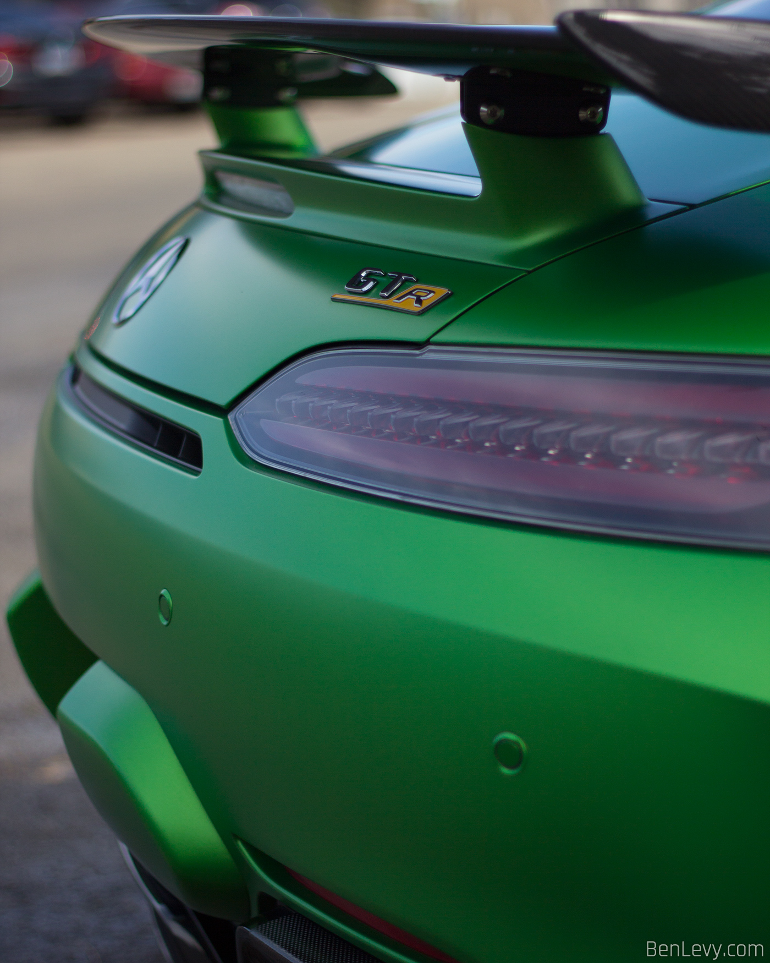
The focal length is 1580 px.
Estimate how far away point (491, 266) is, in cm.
141.7
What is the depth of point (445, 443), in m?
1.361
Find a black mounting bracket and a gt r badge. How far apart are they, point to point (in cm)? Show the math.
Black mounting bracket: at (531, 103), depth ~ 139.9 cm
Gt r badge: at (391, 292), depth ~ 144.9 cm
Gap across the image ~ 20.3 cm
Depth gap = 144.9 - 139.9 = 5.0 cm
Total distance = sqrt(gap across the image**2 + depth gap**2) = sqrt(20.3**2 + 5.0**2) = 20.9 cm
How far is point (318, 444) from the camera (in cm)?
143.9
